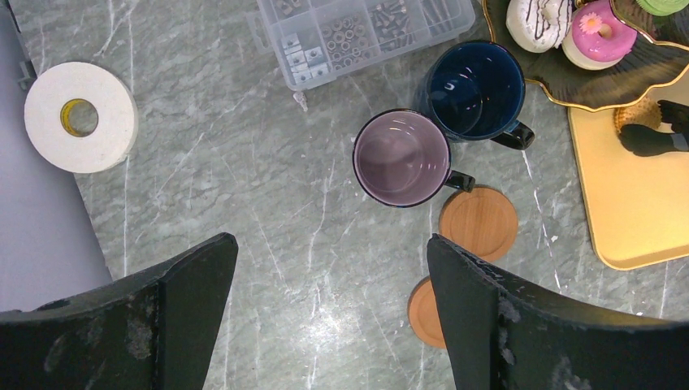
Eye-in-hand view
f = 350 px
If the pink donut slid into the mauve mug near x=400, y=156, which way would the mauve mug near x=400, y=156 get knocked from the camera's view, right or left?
Left
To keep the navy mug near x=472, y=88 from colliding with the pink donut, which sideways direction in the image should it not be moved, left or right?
Right
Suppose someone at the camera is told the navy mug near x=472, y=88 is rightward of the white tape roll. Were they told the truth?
Yes
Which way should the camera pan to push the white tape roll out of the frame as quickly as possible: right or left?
Right
